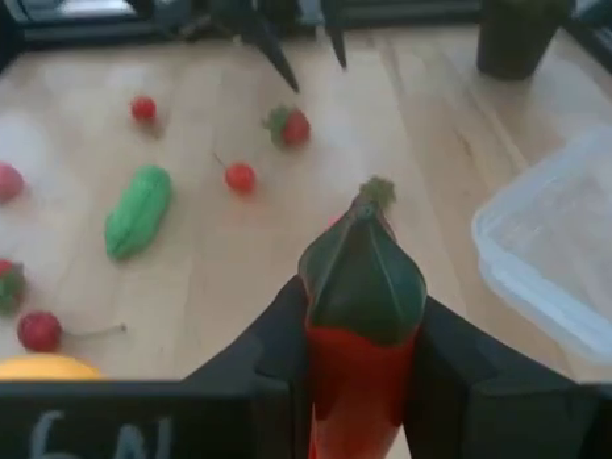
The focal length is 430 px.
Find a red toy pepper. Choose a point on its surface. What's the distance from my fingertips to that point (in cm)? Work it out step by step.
Where the fingertips would meet: pixel (345, 309), depth ≈ 10.9 cm
Red toy pepper: pixel (361, 275), depth ≈ 7.6 cm
Forward = object depth − fingertip depth = 7.6 − 10.9 = -3.3 cm
Right of the fingertips ≈ 0.0 cm
Down from the fingertips ≈ -1.2 cm
Total distance = √(forward² + right² + down²) = √((-3.3)² + 0.0² + (-1.2)²) = 3.5 cm
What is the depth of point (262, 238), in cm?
32.8
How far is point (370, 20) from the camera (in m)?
0.568
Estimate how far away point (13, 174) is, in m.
0.376
